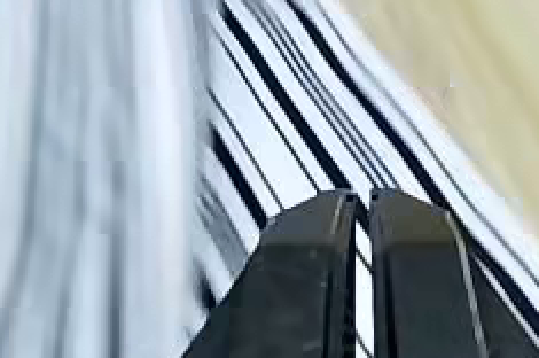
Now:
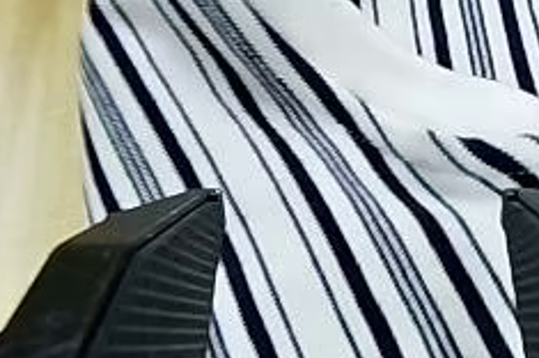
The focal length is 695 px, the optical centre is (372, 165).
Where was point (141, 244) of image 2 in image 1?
on the gripper
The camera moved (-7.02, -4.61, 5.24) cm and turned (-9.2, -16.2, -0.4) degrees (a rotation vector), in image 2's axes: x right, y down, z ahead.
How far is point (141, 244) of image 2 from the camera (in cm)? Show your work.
Same point in image 1: it moves with the camera, so can't triangulate
Depth by eye ≈ 7.4 cm
